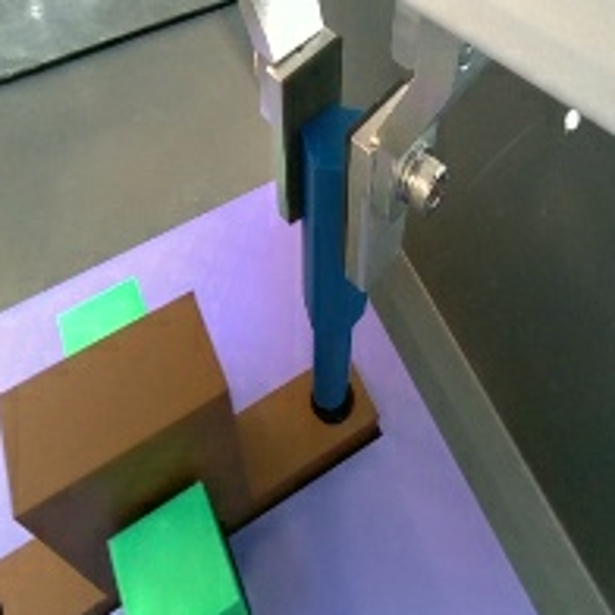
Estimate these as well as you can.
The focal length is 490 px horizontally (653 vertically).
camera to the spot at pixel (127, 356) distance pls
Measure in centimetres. Around 14.3 cm.
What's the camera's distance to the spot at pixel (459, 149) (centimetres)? It's 28.0 cm away.
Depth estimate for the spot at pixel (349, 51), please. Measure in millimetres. It's about 360 mm away.
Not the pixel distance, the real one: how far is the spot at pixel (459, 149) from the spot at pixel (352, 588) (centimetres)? I'd say 18.9 cm.
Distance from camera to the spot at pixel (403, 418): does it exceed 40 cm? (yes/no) No.
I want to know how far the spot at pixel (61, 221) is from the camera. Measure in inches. I'd estimate 13.7 in.
